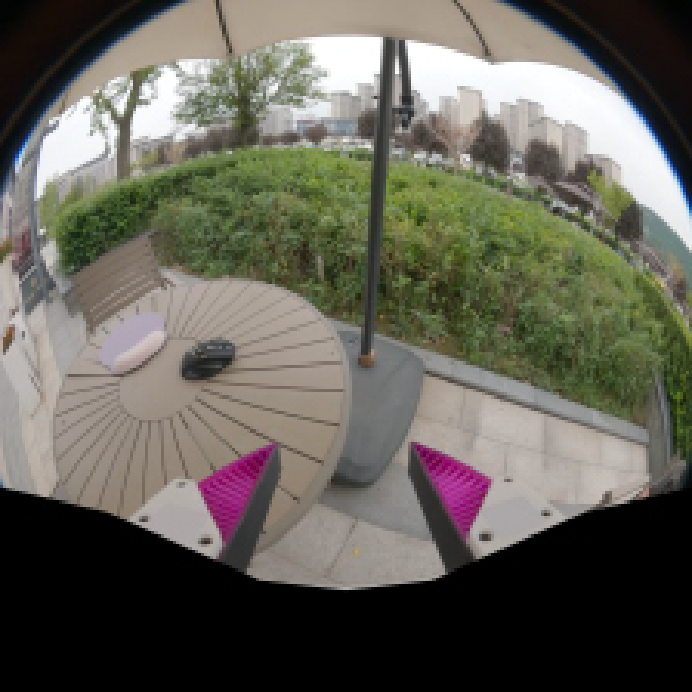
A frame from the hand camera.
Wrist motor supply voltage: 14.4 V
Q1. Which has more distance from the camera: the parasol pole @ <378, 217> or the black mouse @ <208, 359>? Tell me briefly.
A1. I think the parasol pole.

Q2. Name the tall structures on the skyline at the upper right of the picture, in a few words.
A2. High-rise buildings

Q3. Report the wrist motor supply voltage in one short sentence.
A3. The wrist motor supply voltage is 14.4 V.

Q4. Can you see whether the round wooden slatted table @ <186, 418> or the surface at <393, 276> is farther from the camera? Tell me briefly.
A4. The surface at <393, 276> is the more distant one.

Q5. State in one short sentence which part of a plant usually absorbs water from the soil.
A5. A plant's roots usually absorb water from the soil.

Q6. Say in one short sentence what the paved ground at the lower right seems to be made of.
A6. The ground seems to be made of stone tiles.

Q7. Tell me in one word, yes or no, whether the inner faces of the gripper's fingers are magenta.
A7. Yes

